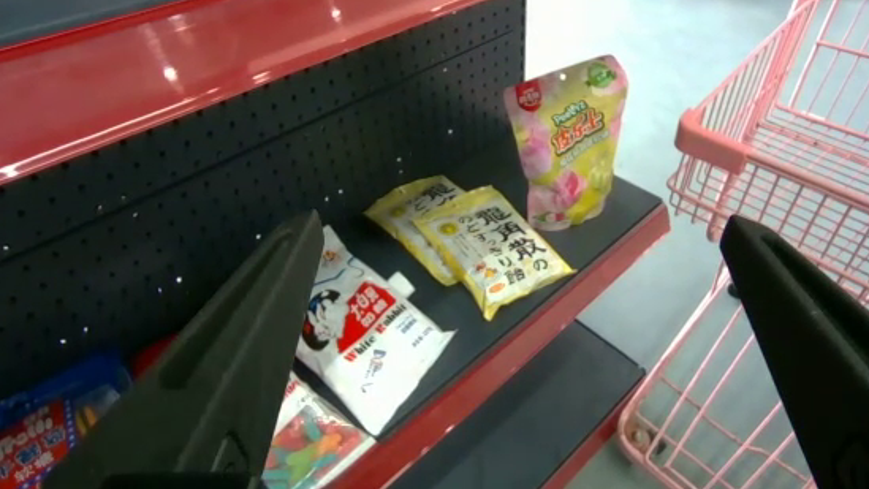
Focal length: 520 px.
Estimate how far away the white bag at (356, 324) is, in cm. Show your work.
Actual span ≈ 11.6 cm
Edges: (316, 371), (390, 286)
Apparent span = √((390 − 316)² + (371 − 286)²) = 113 px
Depth = focal length × actual span ÷ apparent span = 520 × 11.6 ÷ 113 = 53.4 cm
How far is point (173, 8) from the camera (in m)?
0.205
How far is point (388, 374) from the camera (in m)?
0.524
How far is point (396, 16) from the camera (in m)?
0.262
